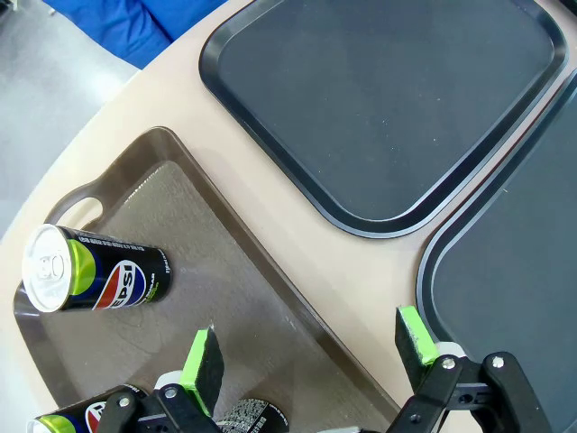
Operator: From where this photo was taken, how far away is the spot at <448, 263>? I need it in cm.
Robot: 22.6 cm.
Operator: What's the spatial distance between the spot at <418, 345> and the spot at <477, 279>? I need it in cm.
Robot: 15.5 cm.
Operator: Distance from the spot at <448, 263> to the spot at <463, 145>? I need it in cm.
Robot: 9.6 cm.
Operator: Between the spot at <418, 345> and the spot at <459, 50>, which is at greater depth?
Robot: The spot at <459, 50>.
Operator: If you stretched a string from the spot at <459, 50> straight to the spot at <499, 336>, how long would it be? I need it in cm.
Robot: 25.1 cm.
